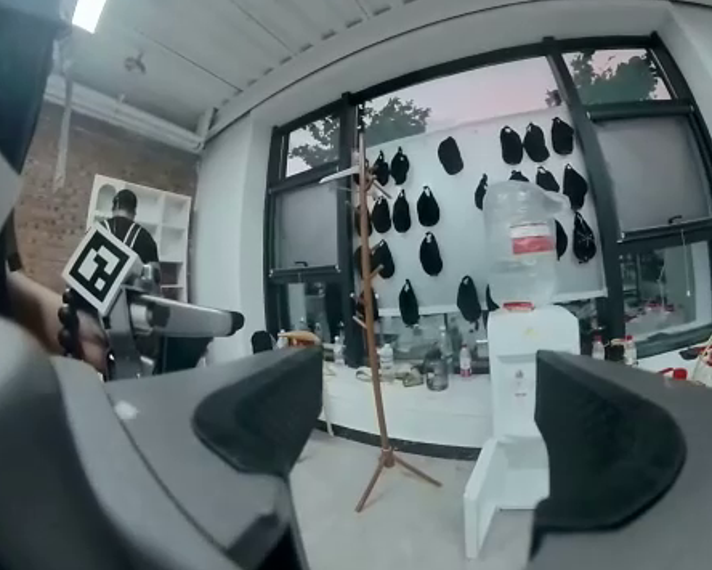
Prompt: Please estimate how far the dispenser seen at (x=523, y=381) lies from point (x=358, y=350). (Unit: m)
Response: 1.224 m

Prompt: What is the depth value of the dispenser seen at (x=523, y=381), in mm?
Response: 699 mm

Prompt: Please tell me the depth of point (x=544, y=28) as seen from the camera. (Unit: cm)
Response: 70.3 cm

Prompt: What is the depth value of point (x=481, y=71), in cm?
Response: 115.9 cm

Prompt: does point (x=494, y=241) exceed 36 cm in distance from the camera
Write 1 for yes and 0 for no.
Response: 1

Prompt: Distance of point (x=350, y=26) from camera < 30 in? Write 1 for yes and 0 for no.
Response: 0

